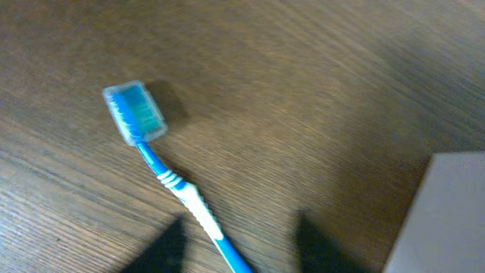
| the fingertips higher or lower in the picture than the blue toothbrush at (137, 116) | lower |
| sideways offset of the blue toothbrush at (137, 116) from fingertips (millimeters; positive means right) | -61 |
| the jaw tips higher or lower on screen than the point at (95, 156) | lower |
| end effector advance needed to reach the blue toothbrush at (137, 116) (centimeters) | 6.3 |
